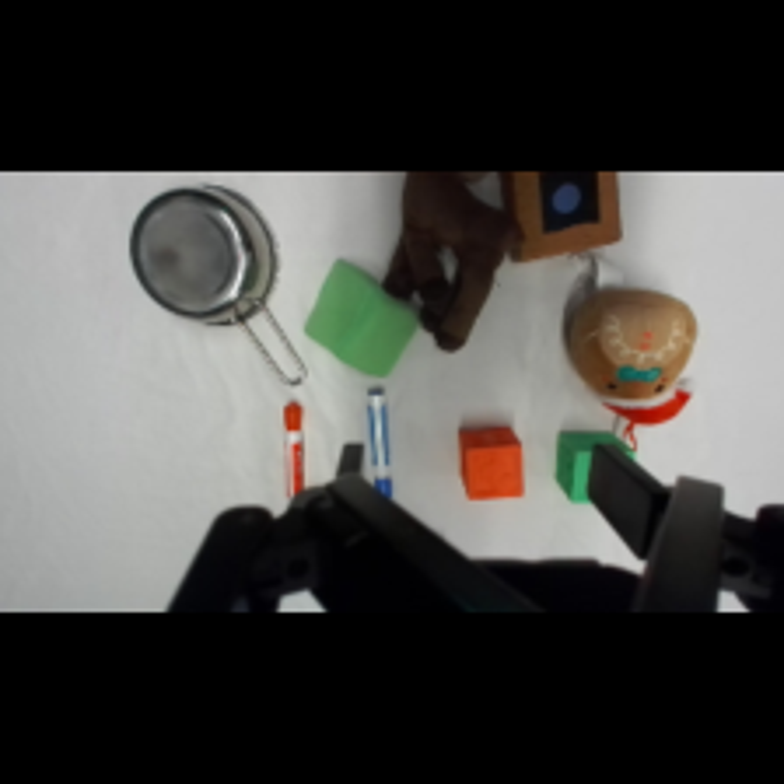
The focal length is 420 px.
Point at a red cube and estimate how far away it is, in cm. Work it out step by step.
Pixel: (491, 460)
Opposite edges: (491, 425), (491, 498)
Apparent size = 498 - 425 = 73 px
Actual size ≈ 7.7 cm
Depth = focal length × actual size / apparent size = 420 × 7.7 / 73 = 44.3 cm
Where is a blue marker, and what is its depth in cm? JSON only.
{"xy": [379, 439], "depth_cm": 45.4}
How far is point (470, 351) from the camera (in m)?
0.442
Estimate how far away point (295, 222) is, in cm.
41.5
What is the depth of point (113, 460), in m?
0.487
